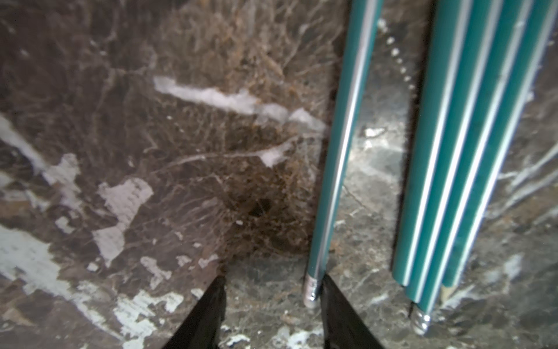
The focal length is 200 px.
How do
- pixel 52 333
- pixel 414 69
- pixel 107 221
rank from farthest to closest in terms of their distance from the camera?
pixel 52 333, pixel 107 221, pixel 414 69

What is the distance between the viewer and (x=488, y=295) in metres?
0.099

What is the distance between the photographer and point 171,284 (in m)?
0.091

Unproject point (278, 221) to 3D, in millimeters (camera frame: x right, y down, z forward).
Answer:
(2, 17, 76)

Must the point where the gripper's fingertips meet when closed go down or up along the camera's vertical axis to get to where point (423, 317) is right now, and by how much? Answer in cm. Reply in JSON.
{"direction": "down", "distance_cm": 1.7}

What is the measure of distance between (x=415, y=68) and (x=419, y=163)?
0.089 feet

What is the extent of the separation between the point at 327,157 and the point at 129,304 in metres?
0.115

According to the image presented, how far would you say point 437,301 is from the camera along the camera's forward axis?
10.0cm

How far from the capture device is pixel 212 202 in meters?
0.072

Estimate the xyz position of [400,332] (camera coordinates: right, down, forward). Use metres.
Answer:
(0.073, 0.084, 0.111)

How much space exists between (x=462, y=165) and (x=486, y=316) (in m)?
0.102

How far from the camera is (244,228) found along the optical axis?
0.254 feet

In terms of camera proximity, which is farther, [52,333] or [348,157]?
[52,333]

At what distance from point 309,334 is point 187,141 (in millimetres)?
117

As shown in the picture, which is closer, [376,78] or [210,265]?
[376,78]

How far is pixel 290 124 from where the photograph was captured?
0.199 ft

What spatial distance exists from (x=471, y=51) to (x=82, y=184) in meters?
0.123

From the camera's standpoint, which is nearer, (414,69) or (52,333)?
(414,69)

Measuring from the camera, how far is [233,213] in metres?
0.074

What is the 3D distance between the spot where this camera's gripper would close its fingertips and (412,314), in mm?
77

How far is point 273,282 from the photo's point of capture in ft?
0.300

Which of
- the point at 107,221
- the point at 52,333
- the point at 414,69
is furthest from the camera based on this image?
the point at 52,333

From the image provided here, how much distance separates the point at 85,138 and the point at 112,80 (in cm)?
2.1

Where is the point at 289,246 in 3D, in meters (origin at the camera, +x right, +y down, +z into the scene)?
(0.007, 0.028, 0.082)

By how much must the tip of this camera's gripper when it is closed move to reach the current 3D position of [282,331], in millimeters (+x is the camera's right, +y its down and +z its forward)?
(6, 31, 13)

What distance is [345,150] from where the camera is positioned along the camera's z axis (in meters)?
0.062

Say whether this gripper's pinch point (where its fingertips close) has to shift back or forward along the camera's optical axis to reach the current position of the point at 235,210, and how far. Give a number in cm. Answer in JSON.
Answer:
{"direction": "back", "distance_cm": 2.1}
